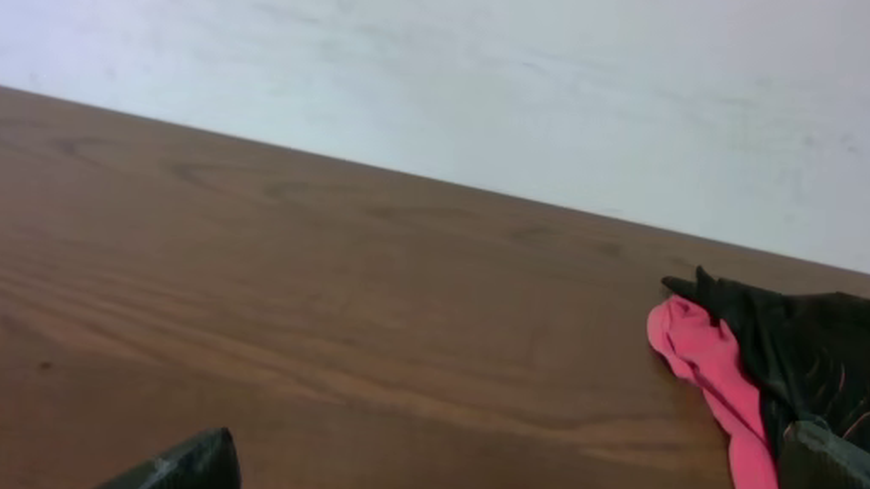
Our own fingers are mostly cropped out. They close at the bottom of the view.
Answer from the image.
**Give the horizontal offset in the image from the fingertips to the black garment at <867, 370>. Give it in meters. A rough figure will do.**
right: 0.25

**Guess how far the black garment at <867, 370> is from the lens. Give it in meters. A rough figure will do. Just the number.**
0.38

